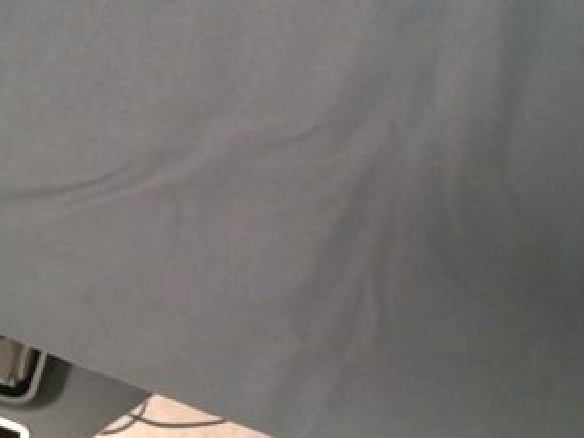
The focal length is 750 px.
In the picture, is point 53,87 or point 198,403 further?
point 198,403

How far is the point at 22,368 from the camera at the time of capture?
0.923 metres

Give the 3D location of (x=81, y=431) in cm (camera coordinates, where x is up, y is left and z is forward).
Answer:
(-28.9, 28.8, 100.8)

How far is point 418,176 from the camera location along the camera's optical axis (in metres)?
0.286

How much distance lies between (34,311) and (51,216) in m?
0.047

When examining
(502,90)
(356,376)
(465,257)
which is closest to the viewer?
(502,90)

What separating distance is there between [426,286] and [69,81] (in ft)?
0.525

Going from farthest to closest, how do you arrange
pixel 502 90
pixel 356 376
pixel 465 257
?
1. pixel 356 376
2. pixel 465 257
3. pixel 502 90

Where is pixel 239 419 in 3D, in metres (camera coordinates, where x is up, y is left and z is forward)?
(-0.089, 0.024, 0.332)

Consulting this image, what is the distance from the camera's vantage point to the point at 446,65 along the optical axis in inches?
10.58

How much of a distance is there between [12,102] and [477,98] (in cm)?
17.4

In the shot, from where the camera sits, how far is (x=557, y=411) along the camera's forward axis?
1.040ft

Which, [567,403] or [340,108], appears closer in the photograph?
[340,108]

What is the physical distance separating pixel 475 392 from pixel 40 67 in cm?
21.9

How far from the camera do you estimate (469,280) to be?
11.80 inches

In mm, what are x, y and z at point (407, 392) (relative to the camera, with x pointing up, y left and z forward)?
(-74, -49, 321)

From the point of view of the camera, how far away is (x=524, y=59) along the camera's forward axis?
10.46 inches

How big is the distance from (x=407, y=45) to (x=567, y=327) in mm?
130

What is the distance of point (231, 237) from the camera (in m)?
0.300

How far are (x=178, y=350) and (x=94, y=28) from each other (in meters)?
0.137

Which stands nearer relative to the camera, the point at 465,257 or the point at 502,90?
the point at 502,90

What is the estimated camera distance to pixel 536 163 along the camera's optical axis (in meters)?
0.279

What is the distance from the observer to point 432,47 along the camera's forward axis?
0.267 metres
